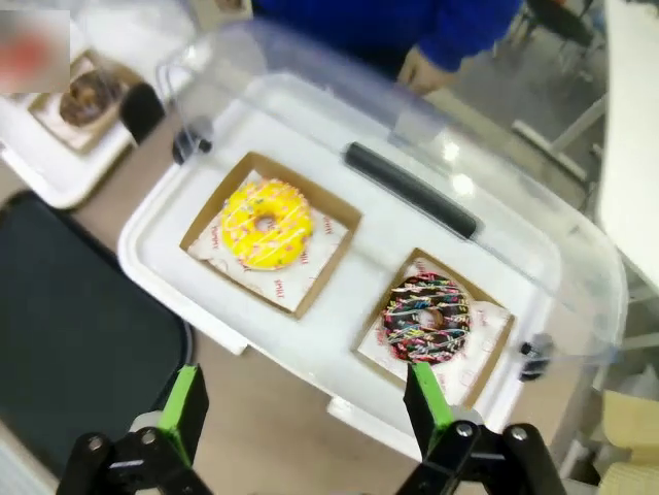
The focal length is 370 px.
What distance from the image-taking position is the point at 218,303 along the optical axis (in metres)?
0.36

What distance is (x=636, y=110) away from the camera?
22.10 inches

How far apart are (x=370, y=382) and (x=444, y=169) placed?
23.1cm

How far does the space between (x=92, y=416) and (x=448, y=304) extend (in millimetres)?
397

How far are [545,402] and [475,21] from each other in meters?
0.51

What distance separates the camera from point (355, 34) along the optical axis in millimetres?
491

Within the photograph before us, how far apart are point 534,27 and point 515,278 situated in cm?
213.1

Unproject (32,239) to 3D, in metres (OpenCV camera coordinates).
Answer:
(-0.369, -0.019, 0.356)

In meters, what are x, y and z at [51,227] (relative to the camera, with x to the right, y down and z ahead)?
(-0.339, -0.034, 0.363)

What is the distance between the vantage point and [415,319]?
1.133 feet

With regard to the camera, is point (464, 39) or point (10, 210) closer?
point (10, 210)

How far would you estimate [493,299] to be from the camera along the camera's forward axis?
1.209 feet

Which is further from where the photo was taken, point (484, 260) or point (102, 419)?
point (484, 260)

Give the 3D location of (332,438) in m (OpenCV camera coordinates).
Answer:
(0.002, 0.187, 0.348)

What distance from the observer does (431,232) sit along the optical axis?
0.41 metres

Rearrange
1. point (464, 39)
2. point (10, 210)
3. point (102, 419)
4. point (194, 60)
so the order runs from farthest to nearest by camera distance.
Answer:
point (464, 39) > point (10, 210) > point (102, 419) > point (194, 60)

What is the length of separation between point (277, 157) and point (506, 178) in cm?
26.4

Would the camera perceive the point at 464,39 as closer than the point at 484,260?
No

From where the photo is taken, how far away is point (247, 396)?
0.35 metres

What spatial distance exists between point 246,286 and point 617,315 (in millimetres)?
346

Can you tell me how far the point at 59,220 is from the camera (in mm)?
366

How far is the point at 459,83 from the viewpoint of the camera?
5.148 ft

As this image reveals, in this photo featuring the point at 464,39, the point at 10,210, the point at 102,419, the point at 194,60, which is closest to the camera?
the point at 194,60
